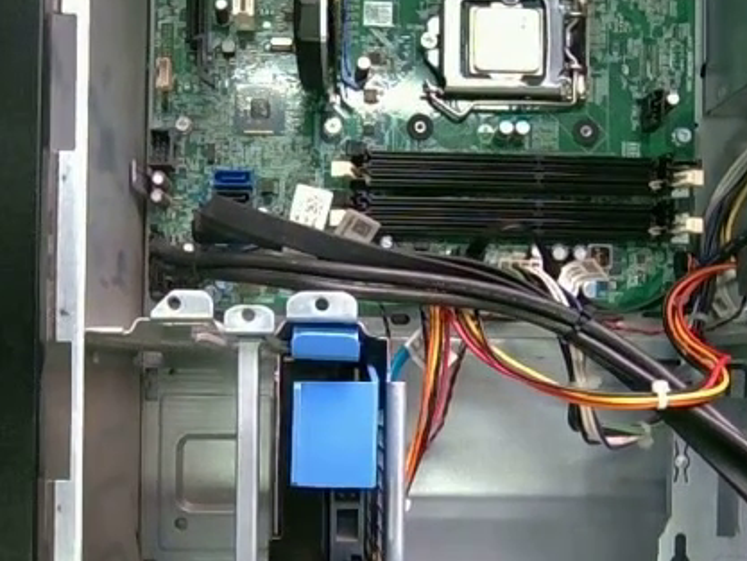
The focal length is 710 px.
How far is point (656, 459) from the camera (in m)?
0.34
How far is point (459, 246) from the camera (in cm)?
30.9
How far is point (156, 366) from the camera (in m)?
0.33
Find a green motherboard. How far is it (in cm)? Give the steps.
Position in the image: (231, 103)
Edges: (153, 89), (694, 89)
Size in the image = 694 − 153 = 541 px
Physical size ≈ 24.7 cm
Depth = focal length × physical size / size in the image = 710 × 24.7 / 541 = 32.4 cm
